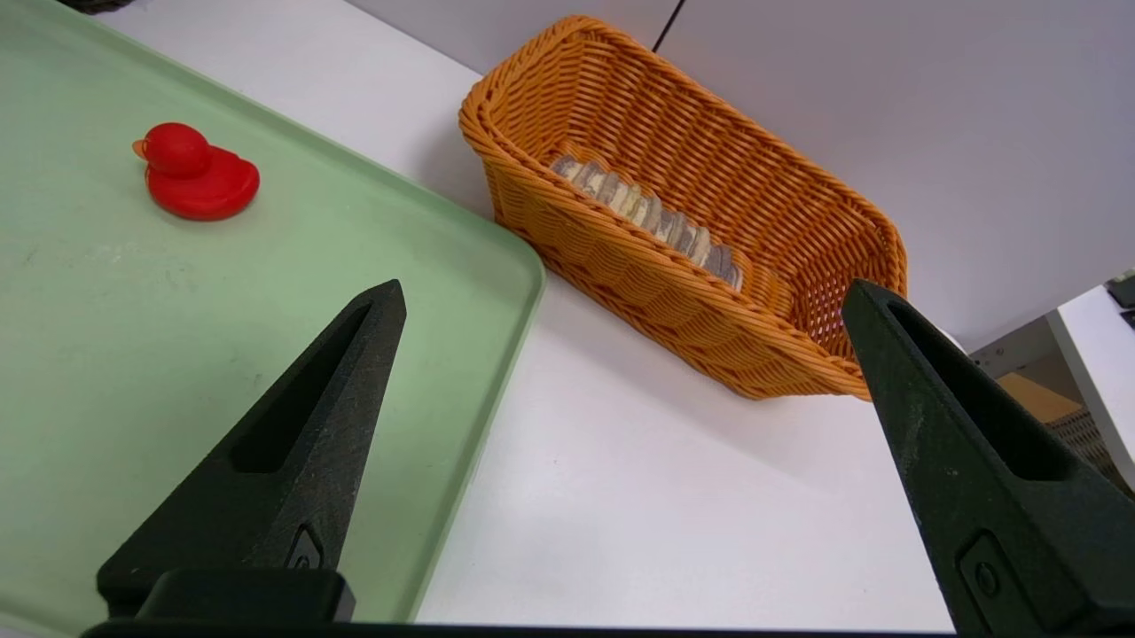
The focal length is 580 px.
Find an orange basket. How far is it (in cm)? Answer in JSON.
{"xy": [585, 96], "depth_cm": 43.3}
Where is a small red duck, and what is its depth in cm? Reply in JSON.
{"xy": [202, 182], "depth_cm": 28.6}
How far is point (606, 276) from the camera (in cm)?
35.4
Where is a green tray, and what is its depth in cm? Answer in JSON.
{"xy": [163, 308], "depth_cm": 26.6}
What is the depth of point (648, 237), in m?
0.299
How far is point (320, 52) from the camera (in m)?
0.410
